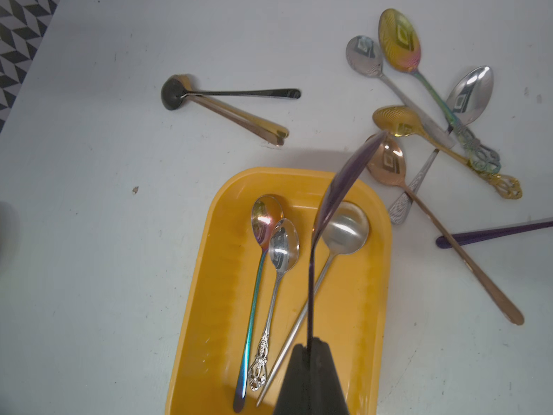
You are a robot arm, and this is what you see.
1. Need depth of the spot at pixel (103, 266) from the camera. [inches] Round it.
The depth of the spot at pixel (103, 266) is 13 inches.
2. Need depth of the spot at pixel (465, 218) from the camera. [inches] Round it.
The depth of the spot at pixel (465, 218) is 9 inches.
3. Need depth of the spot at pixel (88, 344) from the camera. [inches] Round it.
The depth of the spot at pixel (88, 344) is 12 inches.
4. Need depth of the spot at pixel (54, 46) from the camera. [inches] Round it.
The depth of the spot at pixel (54, 46) is 18 inches.
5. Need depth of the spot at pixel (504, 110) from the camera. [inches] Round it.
The depth of the spot at pixel (504, 110) is 9 inches.
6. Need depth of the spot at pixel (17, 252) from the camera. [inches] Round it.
The depth of the spot at pixel (17, 252) is 15 inches.
